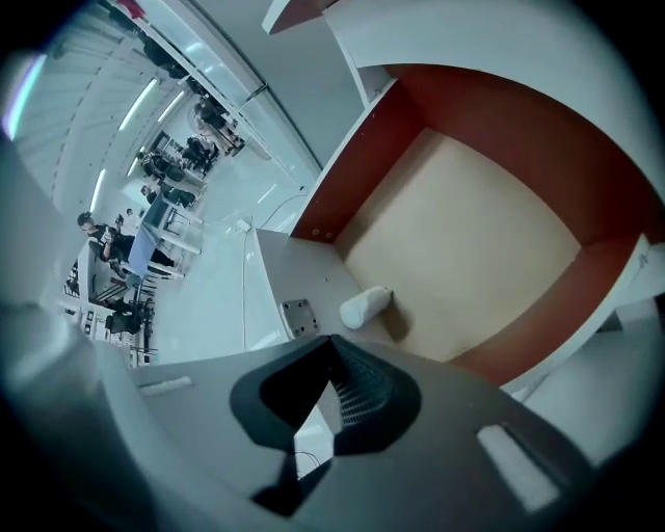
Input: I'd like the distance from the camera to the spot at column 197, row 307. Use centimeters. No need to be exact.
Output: 124cm.
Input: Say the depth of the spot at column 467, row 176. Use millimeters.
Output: 149mm.
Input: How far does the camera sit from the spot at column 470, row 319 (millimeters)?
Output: 143mm.
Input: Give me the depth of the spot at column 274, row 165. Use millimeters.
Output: 1475mm.
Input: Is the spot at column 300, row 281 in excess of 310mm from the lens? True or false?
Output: False.
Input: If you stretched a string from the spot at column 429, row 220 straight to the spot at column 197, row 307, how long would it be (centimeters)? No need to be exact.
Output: 188cm.
